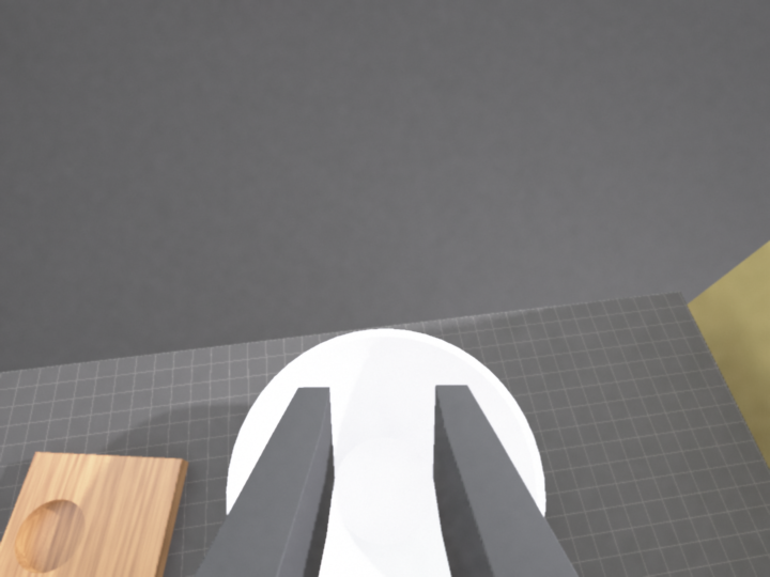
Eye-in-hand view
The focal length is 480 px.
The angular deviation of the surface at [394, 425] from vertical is 42 degrees.
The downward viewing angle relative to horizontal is 61 degrees.
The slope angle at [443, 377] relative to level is 59 degrees.
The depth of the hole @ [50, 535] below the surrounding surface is 9 millimeters.
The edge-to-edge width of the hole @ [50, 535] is 40 millimeters.
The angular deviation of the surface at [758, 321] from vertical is 0 degrees.
